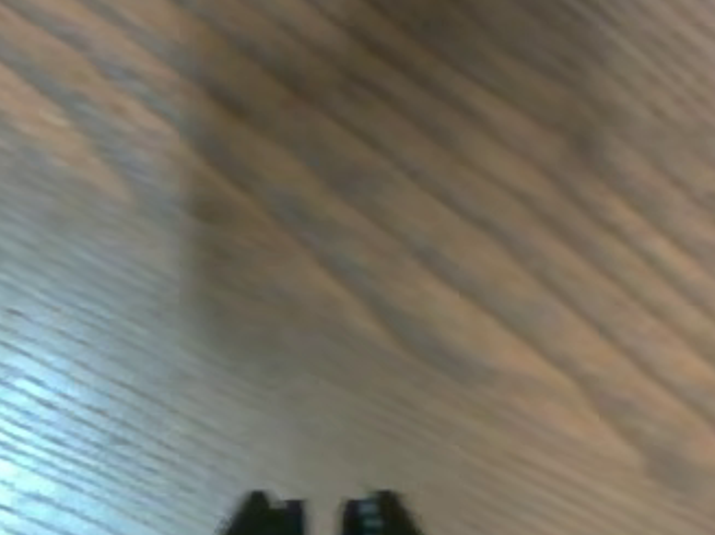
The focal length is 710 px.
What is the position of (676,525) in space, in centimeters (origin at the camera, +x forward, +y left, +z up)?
(21.5, -9.5, -7.7)

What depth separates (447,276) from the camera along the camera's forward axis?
0.188 metres

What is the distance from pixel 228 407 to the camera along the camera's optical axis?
17.7cm

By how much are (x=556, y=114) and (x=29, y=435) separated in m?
0.156

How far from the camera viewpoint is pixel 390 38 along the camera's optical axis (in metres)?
0.178

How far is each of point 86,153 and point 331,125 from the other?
0.059m

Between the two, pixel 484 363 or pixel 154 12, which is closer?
pixel 154 12

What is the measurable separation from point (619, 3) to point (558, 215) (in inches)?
2.29

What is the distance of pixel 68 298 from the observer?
165mm

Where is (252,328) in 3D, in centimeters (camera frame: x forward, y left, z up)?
(17.7, 2.6, -1.5)

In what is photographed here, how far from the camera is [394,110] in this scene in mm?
180

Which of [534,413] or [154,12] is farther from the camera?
[534,413]

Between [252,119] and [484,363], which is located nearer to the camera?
[252,119]

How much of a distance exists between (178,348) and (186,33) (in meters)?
0.075

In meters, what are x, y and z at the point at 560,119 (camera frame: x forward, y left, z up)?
(0.191, -0.054, 0.039)

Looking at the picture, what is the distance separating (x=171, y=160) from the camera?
16.8 centimetres

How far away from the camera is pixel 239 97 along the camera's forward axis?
0.558 ft

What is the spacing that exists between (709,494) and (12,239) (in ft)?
0.682

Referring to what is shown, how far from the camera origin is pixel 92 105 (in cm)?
16.2

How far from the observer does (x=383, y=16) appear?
0.177 meters

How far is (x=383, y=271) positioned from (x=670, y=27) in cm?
10.3
